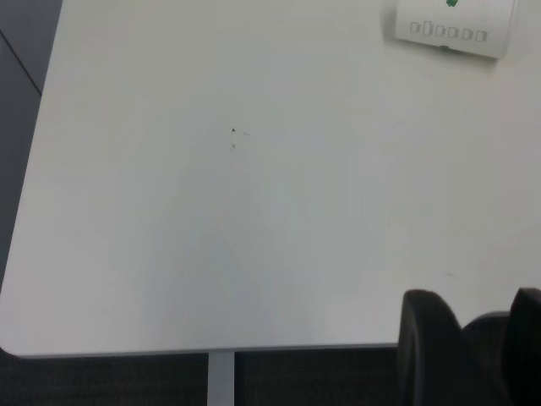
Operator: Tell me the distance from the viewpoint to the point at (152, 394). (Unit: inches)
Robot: 50.2
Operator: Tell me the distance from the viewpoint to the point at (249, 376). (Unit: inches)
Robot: 50.8
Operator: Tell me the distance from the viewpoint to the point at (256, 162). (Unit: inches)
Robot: 21.6
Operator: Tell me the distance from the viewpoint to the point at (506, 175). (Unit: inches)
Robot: 21.0
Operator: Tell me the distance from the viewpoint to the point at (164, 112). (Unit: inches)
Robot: 22.8
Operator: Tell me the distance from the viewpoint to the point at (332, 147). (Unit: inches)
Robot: 21.8
